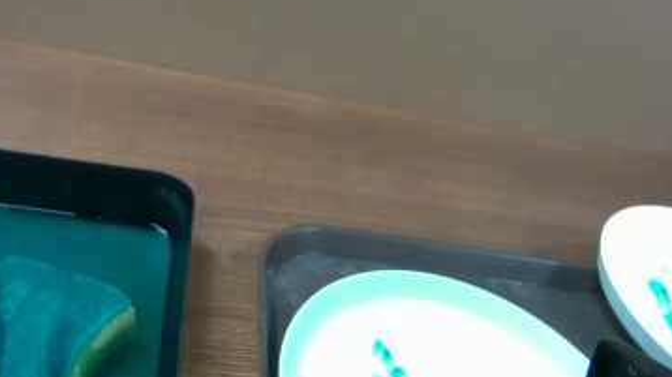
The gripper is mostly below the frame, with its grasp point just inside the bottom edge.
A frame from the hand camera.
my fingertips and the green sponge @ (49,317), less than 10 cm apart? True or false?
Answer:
false
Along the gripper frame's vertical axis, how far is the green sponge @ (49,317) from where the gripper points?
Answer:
down by 10.9 cm
